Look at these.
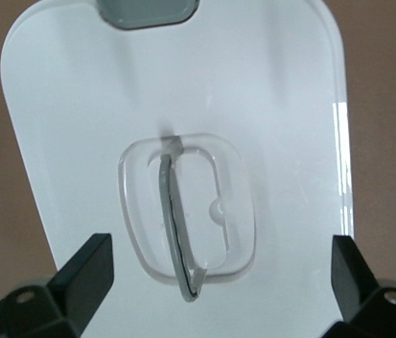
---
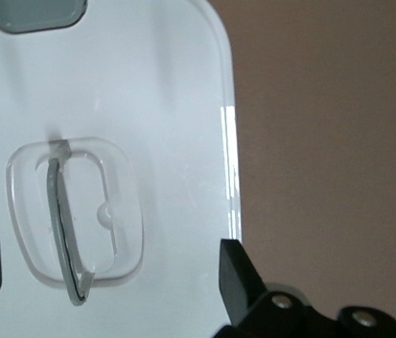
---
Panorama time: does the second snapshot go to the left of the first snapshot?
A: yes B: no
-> B
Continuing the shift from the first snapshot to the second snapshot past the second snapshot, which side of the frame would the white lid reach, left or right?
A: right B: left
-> B
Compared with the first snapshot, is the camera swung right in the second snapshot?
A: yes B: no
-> A
